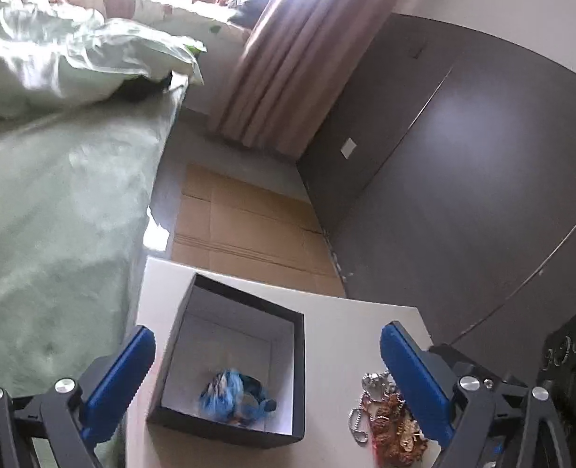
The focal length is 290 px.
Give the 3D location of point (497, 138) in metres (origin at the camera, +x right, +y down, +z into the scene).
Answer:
(0.654, -0.296, 0.687)

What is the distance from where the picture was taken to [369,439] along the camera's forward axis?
0.810 feet

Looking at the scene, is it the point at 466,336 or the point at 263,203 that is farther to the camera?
the point at 263,203

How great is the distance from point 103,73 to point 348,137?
1211mm

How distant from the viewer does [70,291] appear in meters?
0.202

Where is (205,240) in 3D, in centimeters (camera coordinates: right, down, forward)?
(-28.8, 2.1, 98.7)

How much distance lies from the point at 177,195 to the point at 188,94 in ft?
2.459

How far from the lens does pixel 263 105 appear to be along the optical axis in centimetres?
143.7

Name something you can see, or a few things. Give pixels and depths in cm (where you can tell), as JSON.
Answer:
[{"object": "green cover", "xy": [10, 226]}, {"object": "black open box", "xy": [296, 371], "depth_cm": 21.4}, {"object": "dark wall", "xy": [479, 179], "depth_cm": 73.5}]

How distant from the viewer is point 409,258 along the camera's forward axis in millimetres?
925

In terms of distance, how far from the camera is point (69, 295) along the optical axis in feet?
0.654

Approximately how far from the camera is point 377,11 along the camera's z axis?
1.192 meters

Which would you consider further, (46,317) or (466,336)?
(466,336)

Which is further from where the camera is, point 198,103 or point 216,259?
point 198,103

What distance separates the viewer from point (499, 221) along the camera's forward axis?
65.4 cm

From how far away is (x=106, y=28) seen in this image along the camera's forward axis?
586 mm

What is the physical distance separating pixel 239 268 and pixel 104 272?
0.736m

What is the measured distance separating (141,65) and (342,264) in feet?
3.439
